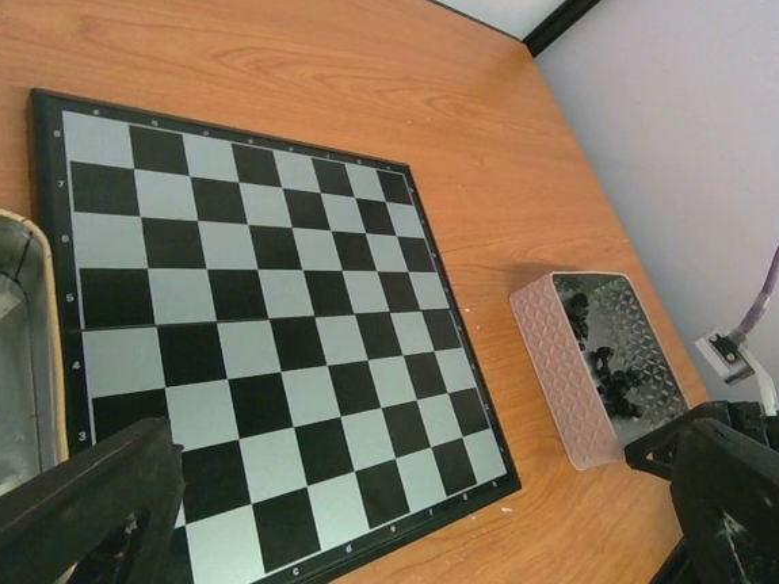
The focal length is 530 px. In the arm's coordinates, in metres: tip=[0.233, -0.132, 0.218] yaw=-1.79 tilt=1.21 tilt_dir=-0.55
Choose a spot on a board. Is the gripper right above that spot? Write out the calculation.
Board: pixel (254, 292)
Where the gripper would land: (125, 565)
Offset right in the picture ≈ 0.027 m
Offset up in the picture ≈ 0.145 m
Picture right, in the arm's axes = (cos(yaw), sin(yaw)) = (cos(-1.79), sin(-1.79)) = (-0.217, -0.976)
Picture up, in the arm's axes = (-sin(yaw), cos(yaw)) = (0.976, -0.217)
Move = offset right × picture right + offset up × picture up = 0.027 × (-0.217, -0.976) + 0.145 × (0.976, -0.217) = (0.136, -0.058) m
Target = tip + move = (0.233, -0.132) + (0.136, -0.058) = (0.369, -0.190) m
Distance to move = √(0.136² + (-0.058)²) = 0.148 m
Lined up (within 0.02 m)? 0.148 ≥ 0.02, so no
